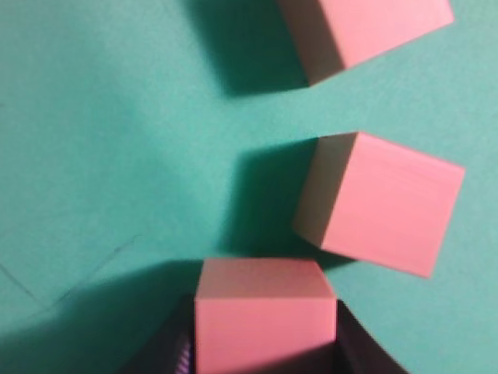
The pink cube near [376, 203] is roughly 1.6 inches across.
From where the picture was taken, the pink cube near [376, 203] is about 4.3 inches away.
